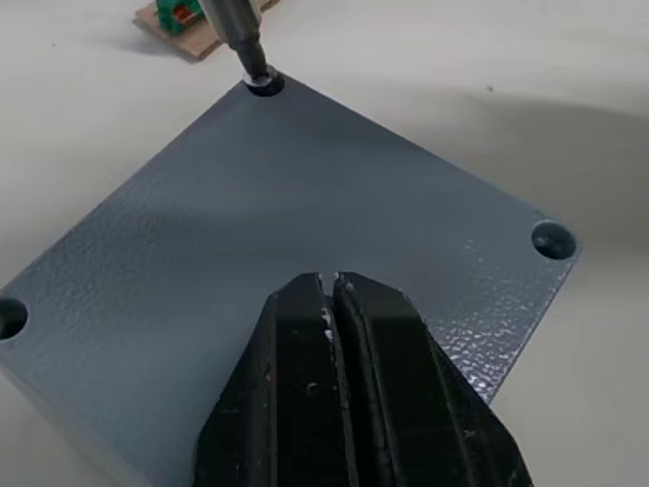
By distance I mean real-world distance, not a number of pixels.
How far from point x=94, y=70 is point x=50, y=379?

~0.137 m.

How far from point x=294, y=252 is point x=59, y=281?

~0.039 m.

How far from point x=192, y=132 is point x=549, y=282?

~0.070 m.

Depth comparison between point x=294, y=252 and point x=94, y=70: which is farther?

Point x=94, y=70.

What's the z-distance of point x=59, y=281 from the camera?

~0.104 m.

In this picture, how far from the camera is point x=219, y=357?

~0.099 m.

